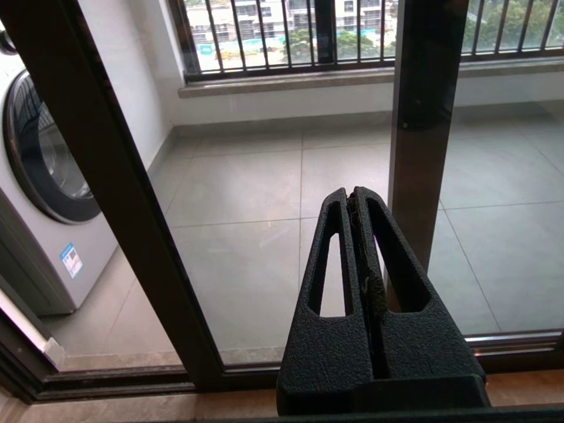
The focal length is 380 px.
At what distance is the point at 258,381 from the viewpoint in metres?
0.961

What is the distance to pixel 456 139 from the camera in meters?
0.506

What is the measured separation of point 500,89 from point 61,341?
54.52 inches

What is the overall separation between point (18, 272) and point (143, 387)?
538 mm

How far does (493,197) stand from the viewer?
55.3 cm

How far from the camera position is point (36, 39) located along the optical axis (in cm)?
47.2

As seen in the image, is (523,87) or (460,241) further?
(460,241)

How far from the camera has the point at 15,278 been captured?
4.095 ft

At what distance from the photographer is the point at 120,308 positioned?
1.305m

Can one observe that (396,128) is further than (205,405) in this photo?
No

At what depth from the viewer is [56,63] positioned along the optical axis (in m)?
0.488

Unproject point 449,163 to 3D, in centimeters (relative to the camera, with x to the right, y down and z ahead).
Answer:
(24.7, -7.1, 53.2)

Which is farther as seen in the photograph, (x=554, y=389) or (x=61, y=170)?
(x=61, y=170)

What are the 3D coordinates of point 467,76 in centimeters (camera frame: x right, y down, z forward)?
(23.2, -16.9, 45.0)

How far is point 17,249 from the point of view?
1.170 m

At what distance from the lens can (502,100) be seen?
462 millimetres

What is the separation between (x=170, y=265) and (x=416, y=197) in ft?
1.471

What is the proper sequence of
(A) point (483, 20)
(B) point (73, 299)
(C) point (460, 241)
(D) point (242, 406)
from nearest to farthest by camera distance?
(A) point (483, 20) < (C) point (460, 241) < (D) point (242, 406) < (B) point (73, 299)

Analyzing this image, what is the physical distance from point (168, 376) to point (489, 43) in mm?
1095

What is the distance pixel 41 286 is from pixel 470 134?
4.331 ft

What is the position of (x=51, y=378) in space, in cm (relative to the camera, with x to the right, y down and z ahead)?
(-65.3, 47.8, 114.3)

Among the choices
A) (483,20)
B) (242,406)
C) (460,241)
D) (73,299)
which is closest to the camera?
(483,20)

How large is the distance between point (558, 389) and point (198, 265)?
0.892 m
